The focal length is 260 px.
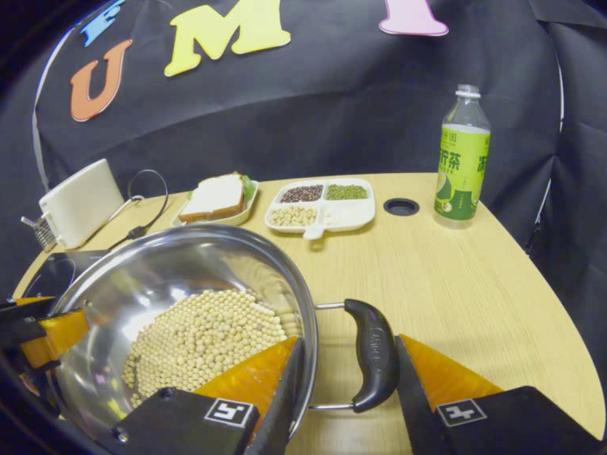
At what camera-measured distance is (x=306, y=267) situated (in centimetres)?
28.9

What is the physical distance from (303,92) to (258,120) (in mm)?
135

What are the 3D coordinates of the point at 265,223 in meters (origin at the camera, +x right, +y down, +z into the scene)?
(-0.054, -0.007, 0.364)

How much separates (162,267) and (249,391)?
21.5 cm

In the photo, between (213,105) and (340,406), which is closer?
(340,406)

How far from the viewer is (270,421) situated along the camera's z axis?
62 mm

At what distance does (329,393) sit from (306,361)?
0.076 m

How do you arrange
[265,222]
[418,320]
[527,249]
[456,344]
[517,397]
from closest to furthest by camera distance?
[517,397] < [456,344] < [418,320] < [265,222] < [527,249]

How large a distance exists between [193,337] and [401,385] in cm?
18.4

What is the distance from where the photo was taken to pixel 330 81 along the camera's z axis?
0.511 meters

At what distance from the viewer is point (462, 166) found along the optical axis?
253 mm

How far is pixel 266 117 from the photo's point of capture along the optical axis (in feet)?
1.908

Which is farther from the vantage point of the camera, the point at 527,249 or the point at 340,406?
the point at 527,249

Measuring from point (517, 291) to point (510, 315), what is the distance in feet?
0.125

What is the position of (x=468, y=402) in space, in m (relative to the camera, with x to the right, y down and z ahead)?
(0.051, 0.066, 0.052)

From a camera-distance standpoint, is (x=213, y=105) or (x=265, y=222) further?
(x=213, y=105)

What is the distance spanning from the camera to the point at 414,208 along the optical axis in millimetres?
364

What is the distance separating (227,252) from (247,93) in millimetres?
518

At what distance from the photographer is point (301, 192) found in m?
0.440

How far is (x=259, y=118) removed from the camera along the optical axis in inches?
23.01

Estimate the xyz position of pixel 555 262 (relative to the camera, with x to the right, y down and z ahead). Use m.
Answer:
(0.727, 0.103, 0.472)

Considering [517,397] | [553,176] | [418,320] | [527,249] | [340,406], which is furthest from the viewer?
[527,249]

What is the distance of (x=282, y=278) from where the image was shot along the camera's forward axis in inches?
7.09
